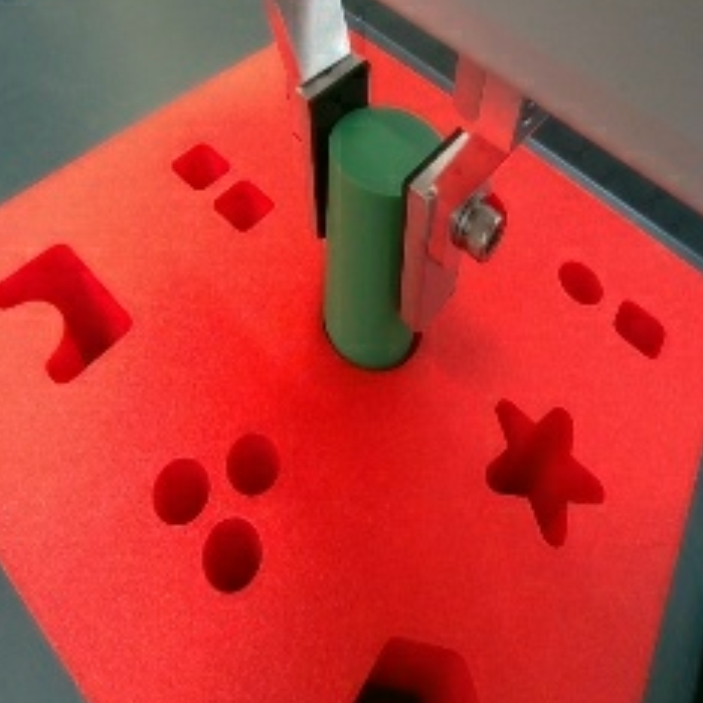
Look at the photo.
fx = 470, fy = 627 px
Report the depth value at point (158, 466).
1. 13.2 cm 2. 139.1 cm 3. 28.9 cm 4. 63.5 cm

1

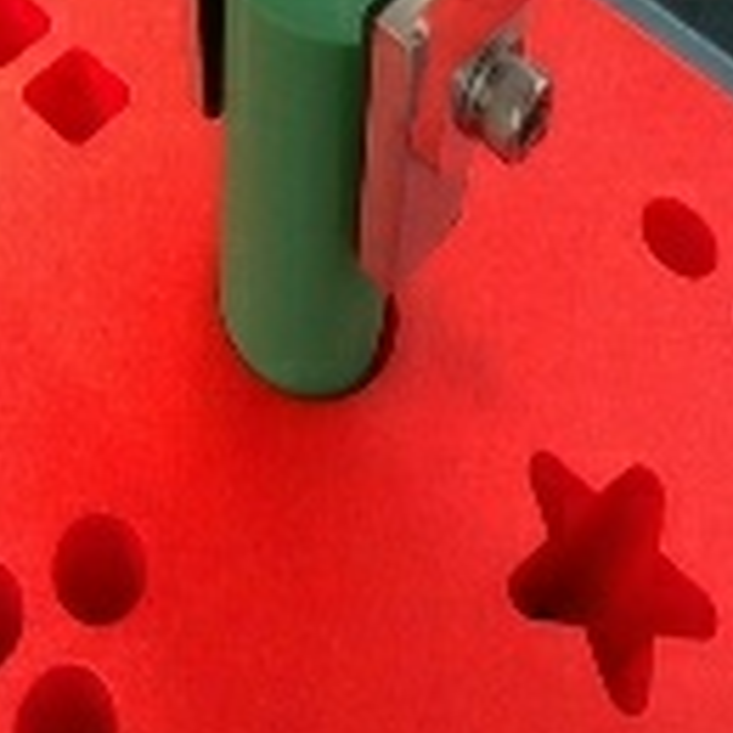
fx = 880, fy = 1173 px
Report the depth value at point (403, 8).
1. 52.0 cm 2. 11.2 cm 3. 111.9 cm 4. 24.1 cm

2

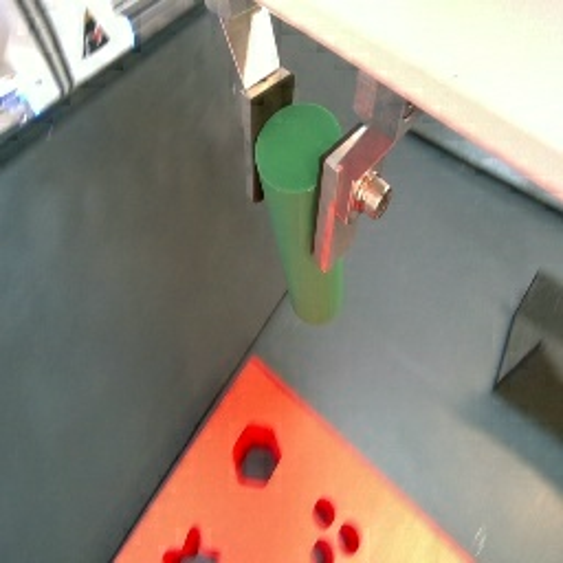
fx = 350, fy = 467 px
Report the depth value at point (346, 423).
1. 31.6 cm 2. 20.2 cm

1

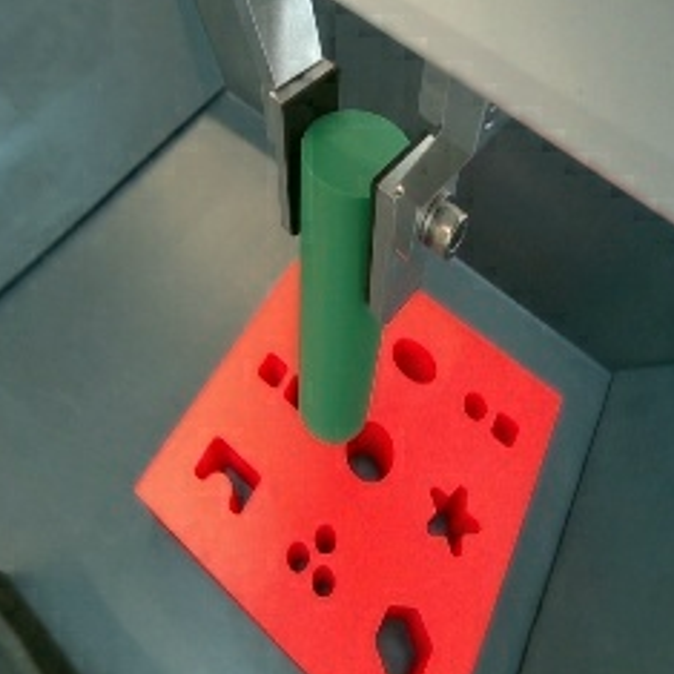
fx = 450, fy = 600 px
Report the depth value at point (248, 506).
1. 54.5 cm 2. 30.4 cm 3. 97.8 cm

2

